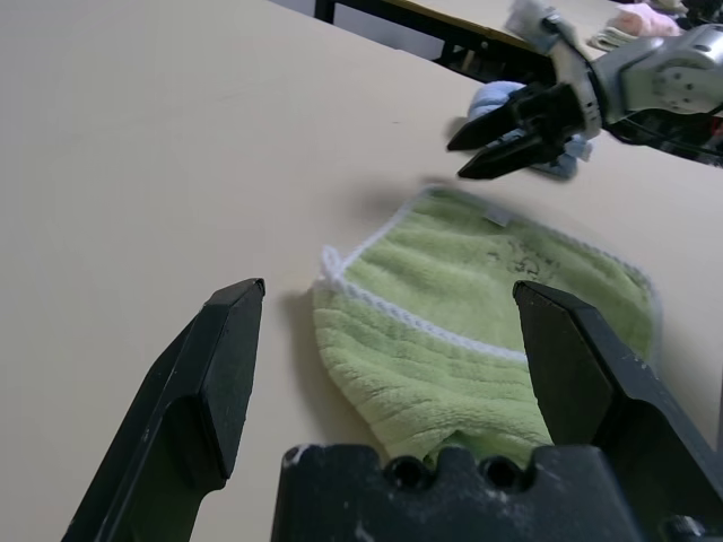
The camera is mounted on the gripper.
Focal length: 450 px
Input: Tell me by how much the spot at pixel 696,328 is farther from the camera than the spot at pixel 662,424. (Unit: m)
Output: Something like 0.297 meters.
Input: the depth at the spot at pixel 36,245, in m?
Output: Maybe 0.332 meters.
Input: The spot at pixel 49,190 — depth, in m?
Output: That's 0.383 meters.
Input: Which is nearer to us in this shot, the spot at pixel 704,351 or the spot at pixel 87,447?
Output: Looks like the spot at pixel 87,447.
